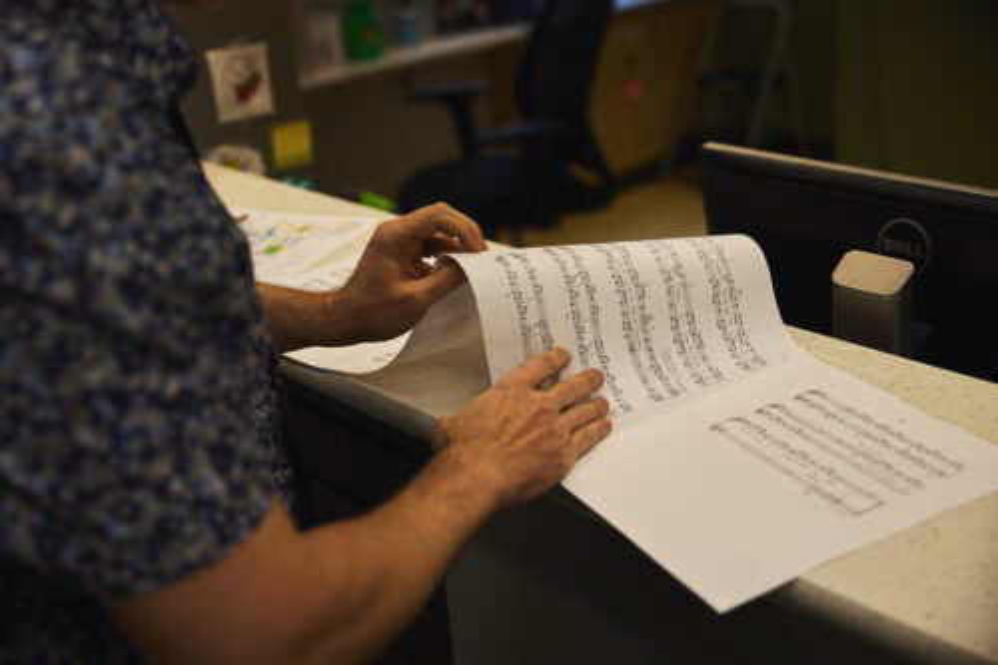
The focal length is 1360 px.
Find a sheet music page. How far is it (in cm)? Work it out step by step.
Position in the image: (633, 312)
Edges: (478, 304), (781, 324)
Apparent size = √((781 − 478)² + (324 − 304)²) = 304 px
Actual size ≈ 26.6 cm
Depth = focal length × actual size / apparent size = 1360 × 26.6 / 304 = 119.0 cm
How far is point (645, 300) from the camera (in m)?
1.19
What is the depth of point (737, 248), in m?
1.23
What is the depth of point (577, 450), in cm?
110.1
